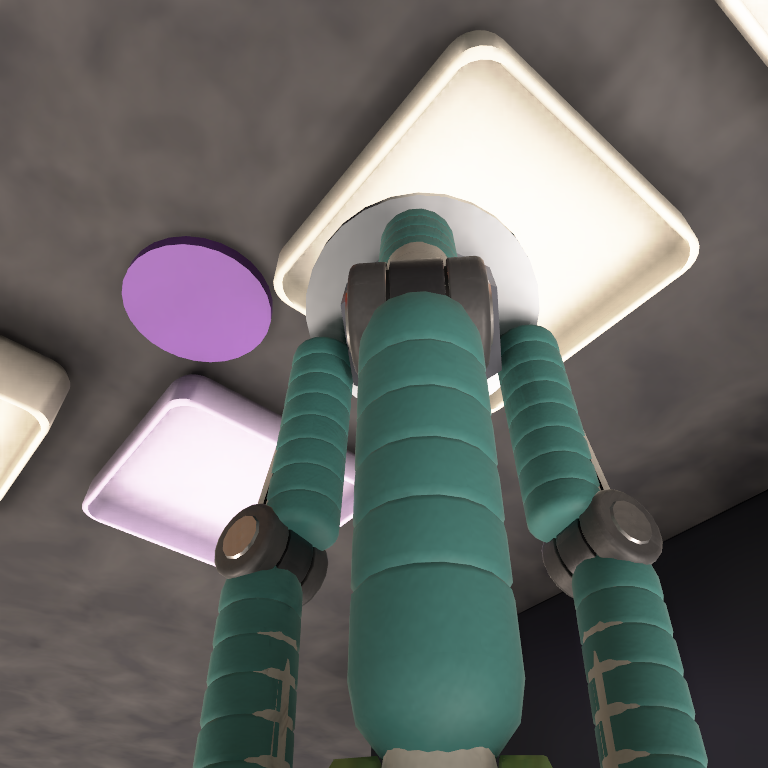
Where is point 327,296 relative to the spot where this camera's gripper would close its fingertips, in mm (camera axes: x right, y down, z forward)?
(-20, -11, 15)

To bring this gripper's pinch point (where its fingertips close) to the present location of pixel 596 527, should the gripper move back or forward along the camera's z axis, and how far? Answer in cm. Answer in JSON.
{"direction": "back", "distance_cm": 2.5}

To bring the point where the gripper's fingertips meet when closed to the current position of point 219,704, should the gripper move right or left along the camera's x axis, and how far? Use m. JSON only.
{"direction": "left", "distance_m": 0.031}

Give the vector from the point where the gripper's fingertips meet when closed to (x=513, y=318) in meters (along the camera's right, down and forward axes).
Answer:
(0.021, -0.006, 0.015)

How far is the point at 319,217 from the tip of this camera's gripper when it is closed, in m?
0.083

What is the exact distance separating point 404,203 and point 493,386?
4.7cm

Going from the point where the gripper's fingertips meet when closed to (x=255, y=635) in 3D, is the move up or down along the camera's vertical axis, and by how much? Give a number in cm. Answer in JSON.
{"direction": "down", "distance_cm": 4.7}

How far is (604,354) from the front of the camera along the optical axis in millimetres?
256

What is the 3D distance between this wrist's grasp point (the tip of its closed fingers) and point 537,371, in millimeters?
24

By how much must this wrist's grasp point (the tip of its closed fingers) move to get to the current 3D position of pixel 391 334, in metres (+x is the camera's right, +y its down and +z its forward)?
(-0.007, 0.003, -0.064)

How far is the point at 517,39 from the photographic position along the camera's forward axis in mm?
178

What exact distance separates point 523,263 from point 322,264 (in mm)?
43

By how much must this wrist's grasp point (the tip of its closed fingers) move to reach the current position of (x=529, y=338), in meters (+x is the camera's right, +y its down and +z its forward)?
(0.023, -0.001, 0.008)

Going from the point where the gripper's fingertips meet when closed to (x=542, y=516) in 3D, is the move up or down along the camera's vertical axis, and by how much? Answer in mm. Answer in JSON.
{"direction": "down", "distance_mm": 31}

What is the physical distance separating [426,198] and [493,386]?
4.6cm

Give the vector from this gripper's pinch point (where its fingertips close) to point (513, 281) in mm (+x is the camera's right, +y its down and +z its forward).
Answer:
(20, -14, 12)

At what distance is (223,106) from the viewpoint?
0.628 feet

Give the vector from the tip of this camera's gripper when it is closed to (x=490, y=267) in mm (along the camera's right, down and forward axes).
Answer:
(15, -17, 11)

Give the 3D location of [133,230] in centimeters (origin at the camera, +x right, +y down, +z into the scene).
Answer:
(-8.3, -5.1, 22.0)

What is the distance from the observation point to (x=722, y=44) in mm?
179
